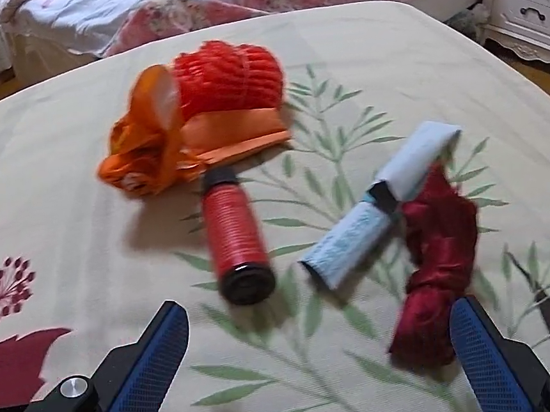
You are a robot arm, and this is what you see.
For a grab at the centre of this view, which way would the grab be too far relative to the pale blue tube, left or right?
Left.
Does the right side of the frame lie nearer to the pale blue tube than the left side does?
Yes.
